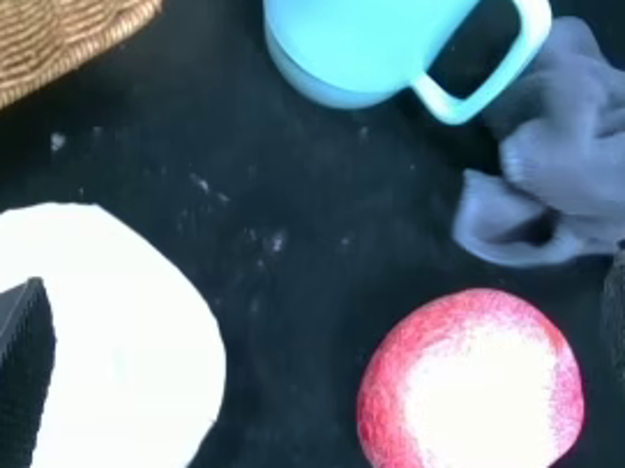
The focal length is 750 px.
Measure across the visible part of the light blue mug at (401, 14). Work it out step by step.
Real size ~ 10.4 cm
Edges: (266, 14), (550, 14)
Apparent size = 550 - 266 = 284 px
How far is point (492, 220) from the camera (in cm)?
27.6
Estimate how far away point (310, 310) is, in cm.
27.8
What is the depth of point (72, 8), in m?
0.256
